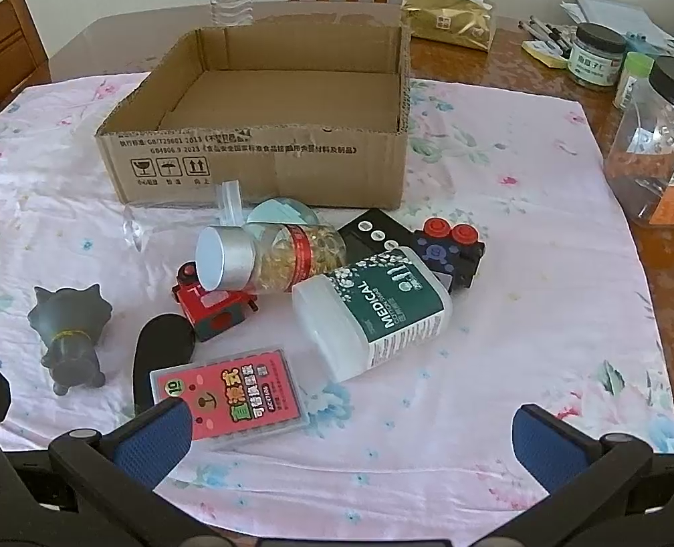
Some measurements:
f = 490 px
In this picture, how far from the camera is the white MEDICAL bottle at (376, 320), in m? A rough figure will do.
0.28

Is the red toy train at (213, 306) more distant from the camera than 0.1 meters? Yes or no?
yes

Checking: how far is the open cardboard box at (263, 166) from my camera right now, in m? A rough figure will do.
0.37

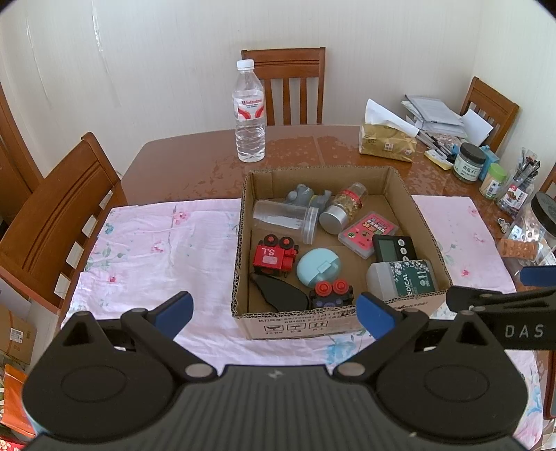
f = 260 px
In this picture, how far from the camera is the black case at (278, 295), in m? A rough figure will do.
0.31

Is the green medical pack at (404, 279) more distant from the camera than 0.5 meters? Yes or no?
no

Checking: how far is the pink floral cloth at (160, 243) from my camera right now, in m? A rough figure will do.
0.40

